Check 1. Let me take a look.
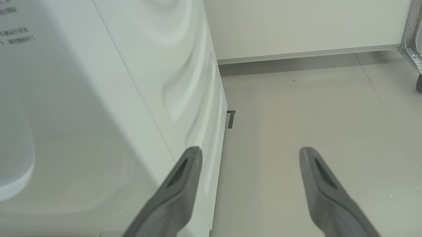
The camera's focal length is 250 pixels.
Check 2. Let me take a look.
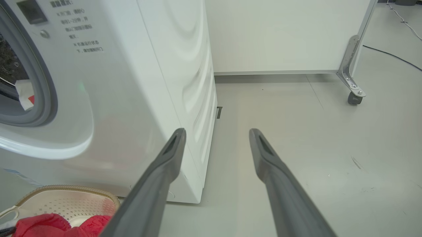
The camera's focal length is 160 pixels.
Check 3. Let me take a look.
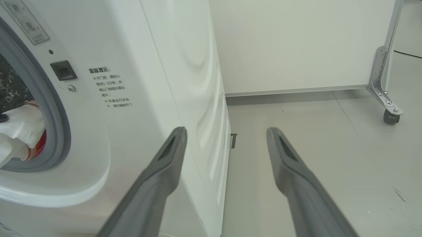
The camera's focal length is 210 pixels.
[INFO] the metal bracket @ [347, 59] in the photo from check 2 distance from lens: 28.2 inches
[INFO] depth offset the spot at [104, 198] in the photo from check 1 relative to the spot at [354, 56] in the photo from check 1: -24.0 inches
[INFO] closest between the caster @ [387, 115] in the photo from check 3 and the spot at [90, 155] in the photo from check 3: the spot at [90, 155] in the photo from check 3
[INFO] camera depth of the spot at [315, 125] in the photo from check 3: 32.1 inches
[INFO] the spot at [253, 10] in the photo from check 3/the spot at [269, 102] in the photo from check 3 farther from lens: the spot at [269, 102] in the photo from check 3
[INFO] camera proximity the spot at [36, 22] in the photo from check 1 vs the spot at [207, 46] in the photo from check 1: the spot at [36, 22] in the photo from check 1
